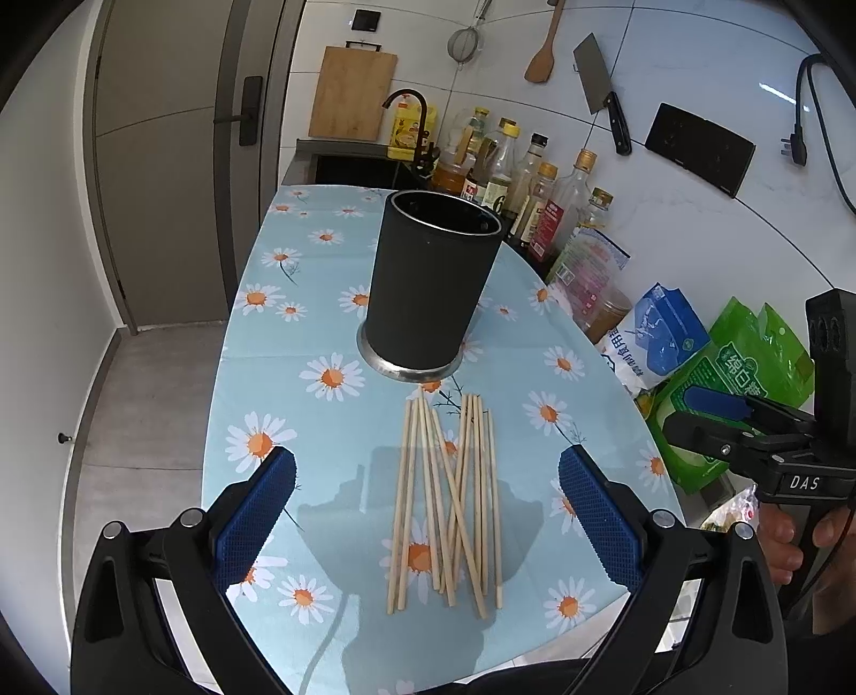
**Question:** how far between the dark cylindrical holder at [438, 245] and the pale wooden chopstick at [405, 433]
No need to be exact.
**Answer:** 0.16 m.

**Question:** Whats the length of the dark cylindrical holder
No need to be exact.
**Answer:** 0.19 m.

**Question:** What width must the gripper clear to close on the dark cylindrical holder? No need to be exact.
**Answer:** 0.10 m.

**Question:** Given the cleaver and the dark cylindrical holder, return the one closer to the camera.
**Answer:** The dark cylindrical holder.

**Question:** camera to the pale wooden chopstick at [405, 433] distance pls
No need to be exact.
**Answer:** 0.29 m.

